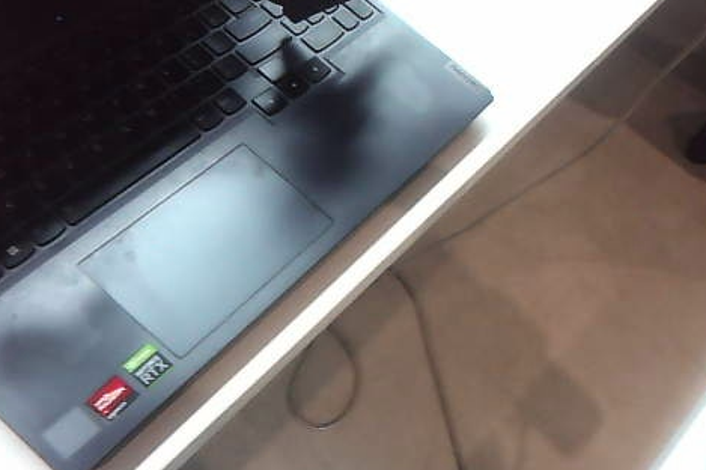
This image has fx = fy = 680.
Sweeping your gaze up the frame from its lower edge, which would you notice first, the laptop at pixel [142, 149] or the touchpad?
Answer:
the touchpad
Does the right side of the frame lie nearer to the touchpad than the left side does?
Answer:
no
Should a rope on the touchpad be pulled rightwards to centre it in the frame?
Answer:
yes
